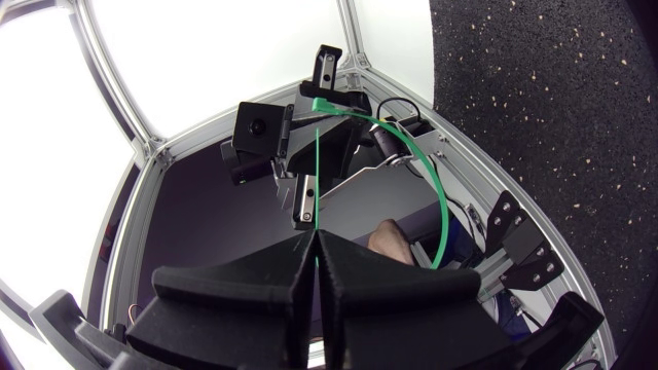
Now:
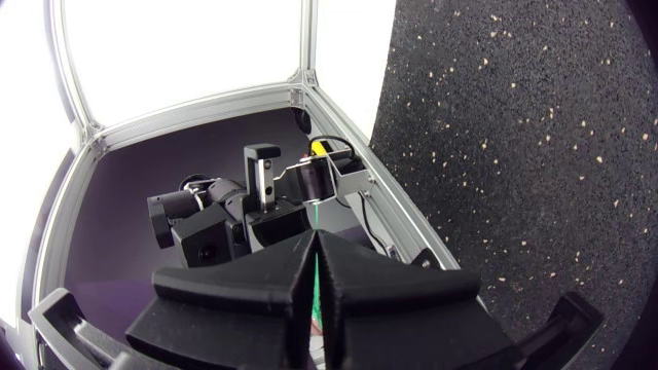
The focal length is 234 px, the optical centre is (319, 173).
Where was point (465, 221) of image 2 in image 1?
[534, 155]
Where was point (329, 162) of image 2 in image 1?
[398, 126]
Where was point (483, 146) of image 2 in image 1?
[533, 78]
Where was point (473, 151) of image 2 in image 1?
[526, 85]
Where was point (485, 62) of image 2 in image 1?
[513, 3]
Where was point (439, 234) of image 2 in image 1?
[513, 176]
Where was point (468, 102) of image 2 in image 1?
[510, 42]
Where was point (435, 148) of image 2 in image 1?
[494, 92]
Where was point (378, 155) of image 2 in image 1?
[444, 115]
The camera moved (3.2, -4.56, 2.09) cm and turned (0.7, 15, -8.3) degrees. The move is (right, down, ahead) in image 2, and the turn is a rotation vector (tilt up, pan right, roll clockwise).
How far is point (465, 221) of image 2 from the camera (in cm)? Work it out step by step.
In image 1: (534, 155)
Lens distortion: too large to triangulate
Depth by eye ≈ 25.1 cm
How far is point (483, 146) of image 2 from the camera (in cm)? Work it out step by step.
In image 1: (533, 78)
Lens distortion: too large to triangulate
Depth by eye ≈ 20.7 cm
